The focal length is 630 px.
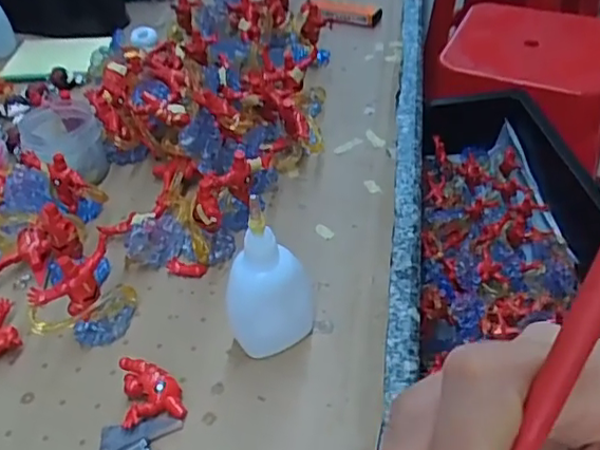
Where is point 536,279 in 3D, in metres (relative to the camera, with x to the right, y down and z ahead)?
(0.248, 0.057, 0.657)

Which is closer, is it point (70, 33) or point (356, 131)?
point (356, 131)

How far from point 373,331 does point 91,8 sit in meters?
0.49

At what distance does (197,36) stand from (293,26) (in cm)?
10.3

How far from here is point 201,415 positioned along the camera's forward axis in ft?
1.03

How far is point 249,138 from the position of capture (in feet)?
1.47

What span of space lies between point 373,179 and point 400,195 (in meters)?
0.02

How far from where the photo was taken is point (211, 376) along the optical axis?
0.33 metres

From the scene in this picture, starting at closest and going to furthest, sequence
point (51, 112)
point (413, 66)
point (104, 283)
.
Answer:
point (104, 283), point (51, 112), point (413, 66)

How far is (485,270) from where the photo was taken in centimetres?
63.2

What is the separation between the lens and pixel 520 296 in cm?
63.1

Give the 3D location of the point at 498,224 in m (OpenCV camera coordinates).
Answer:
(0.222, -0.001, 0.701)

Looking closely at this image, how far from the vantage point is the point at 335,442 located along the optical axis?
0.990ft

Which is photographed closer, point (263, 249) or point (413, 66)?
point (263, 249)

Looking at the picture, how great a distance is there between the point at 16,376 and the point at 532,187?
61.4cm

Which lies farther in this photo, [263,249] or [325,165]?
[325,165]

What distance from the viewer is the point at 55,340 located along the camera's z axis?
356 millimetres

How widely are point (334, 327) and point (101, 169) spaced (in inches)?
9.20

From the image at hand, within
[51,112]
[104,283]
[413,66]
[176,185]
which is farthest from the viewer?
[413,66]

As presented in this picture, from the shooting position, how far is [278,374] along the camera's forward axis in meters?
0.33

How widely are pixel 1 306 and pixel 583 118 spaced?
2.977 ft

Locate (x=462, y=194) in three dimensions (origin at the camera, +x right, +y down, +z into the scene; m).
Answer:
(0.204, -0.038, 0.785)

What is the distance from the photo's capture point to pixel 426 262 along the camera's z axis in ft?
2.25
